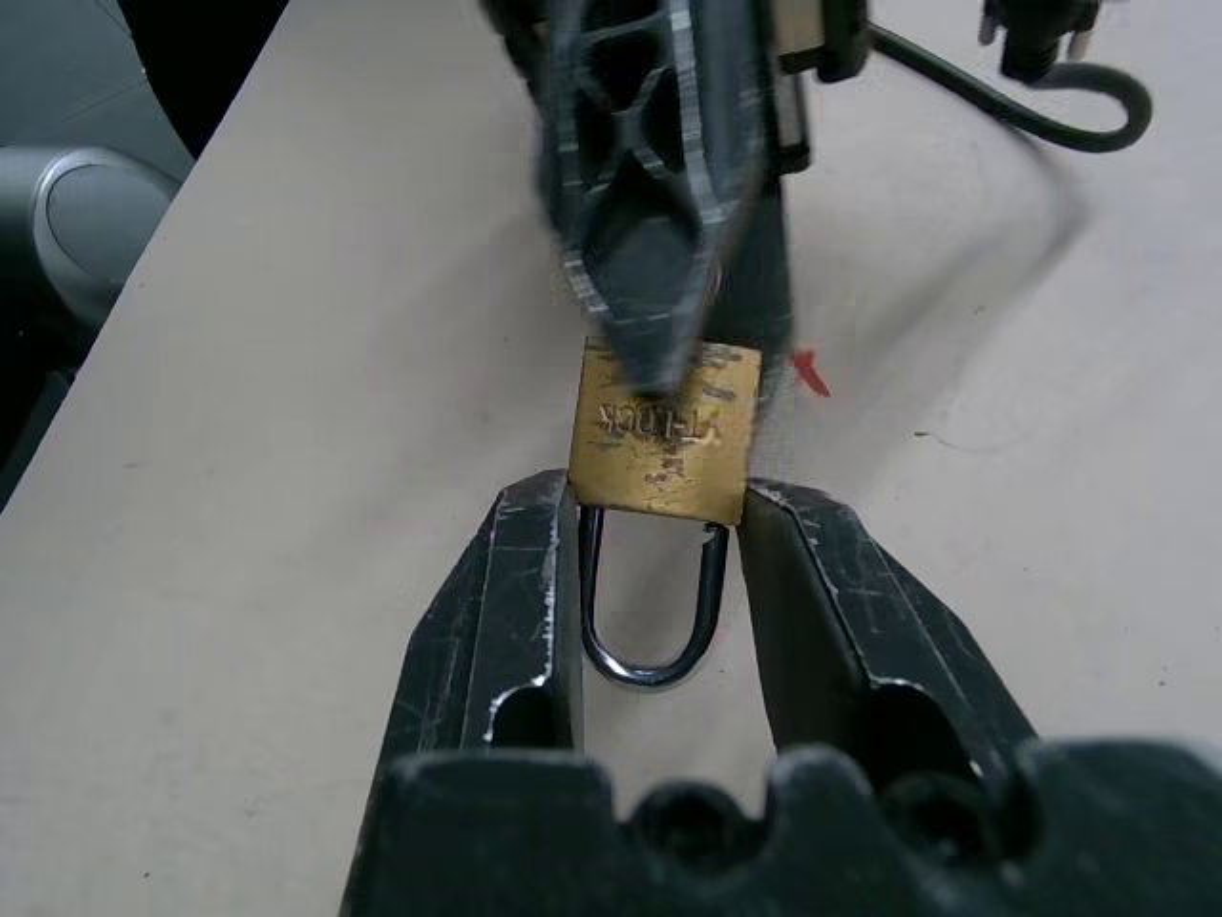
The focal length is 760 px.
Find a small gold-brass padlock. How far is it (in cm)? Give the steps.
Position in the image: (646, 457)
Endpoints: (577, 415), (749, 437)
Apparent size = √((749 − 577)² + (437 − 415)²) = 173 px
Physical size ≈ 2.3 cm
Distance from the camera = focal length × physical size / apparent size = 760 × 2.3 / 173 = 10.1 cm
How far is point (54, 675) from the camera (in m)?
0.16
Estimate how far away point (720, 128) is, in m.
0.09
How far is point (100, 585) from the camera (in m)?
0.17
